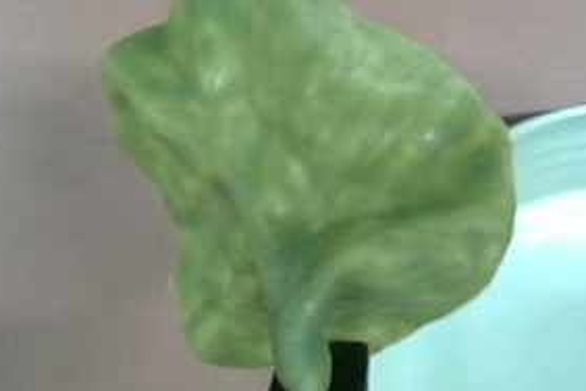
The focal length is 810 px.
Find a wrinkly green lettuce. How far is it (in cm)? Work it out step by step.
Position in the image: (329, 167)
Edge pixels: (133, 34), (437, 315)
Span in the image = sqrt((437 - 133)^2 + (315 - 34)^2) = 414 px
Physical span ≈ 7.2 cm
Depth = focal length * physical span / span in the image = 810 * 7.2 / 414 = 14.1 cm
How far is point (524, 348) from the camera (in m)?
0.285
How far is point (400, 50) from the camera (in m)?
0.135
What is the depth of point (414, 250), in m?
0.138
